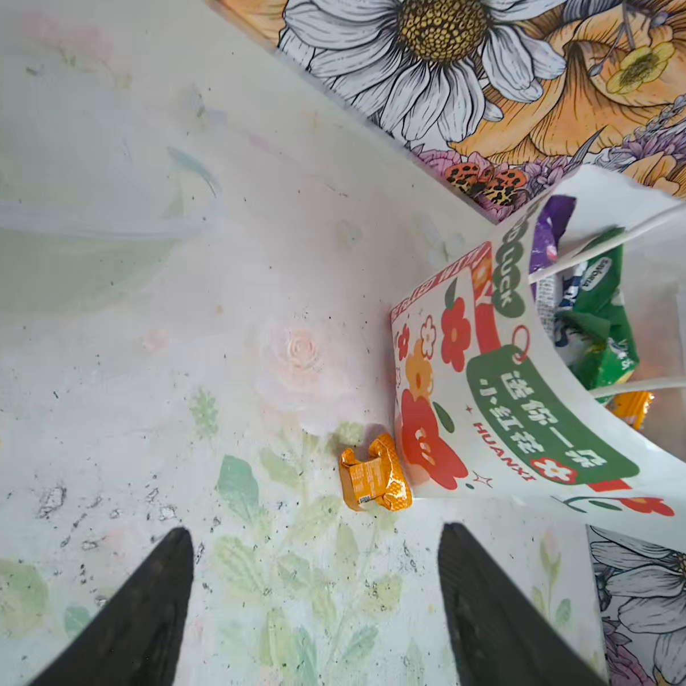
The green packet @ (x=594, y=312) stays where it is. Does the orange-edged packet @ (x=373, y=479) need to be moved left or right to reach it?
right
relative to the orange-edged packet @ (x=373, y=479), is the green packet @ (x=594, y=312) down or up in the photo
up
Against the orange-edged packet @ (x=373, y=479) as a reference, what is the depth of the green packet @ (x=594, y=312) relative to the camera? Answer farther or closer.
closer
